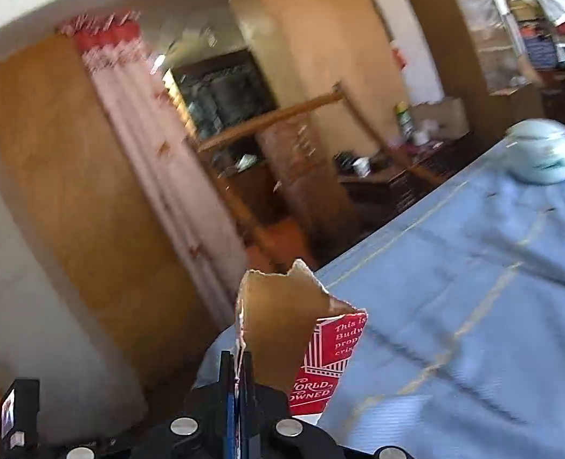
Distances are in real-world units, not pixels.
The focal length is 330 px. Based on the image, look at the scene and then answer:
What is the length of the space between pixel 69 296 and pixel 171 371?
2.525ft

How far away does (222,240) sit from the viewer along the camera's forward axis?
1706 mm

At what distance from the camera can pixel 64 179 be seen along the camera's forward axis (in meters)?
1.28

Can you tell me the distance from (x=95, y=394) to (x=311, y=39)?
2287 millimetres

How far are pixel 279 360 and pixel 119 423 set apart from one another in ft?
4.87

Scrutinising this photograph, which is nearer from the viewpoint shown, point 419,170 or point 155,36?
point 419,170

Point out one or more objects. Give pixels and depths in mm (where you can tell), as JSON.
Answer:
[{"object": "pale green lidded jar", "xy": [542, 157]}, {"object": "blue cloth", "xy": [504, 315], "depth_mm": 244}]

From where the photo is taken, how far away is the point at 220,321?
1756 mm

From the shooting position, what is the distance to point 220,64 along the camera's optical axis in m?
3.68

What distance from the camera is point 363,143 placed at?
7.276 feet

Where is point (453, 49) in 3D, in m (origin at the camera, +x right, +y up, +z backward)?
(1.267, 1.333, -1.918)

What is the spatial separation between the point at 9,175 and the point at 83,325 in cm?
75.1

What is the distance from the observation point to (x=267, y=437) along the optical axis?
72 mm

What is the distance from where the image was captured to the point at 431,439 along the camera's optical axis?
0.541 ft

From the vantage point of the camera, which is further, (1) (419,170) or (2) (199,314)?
(2) (199,314)

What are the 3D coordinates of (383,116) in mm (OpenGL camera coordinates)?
(755, 851, -2291)

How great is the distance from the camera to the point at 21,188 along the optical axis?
3.813 ft

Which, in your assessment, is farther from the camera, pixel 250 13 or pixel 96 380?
pixel 250 13
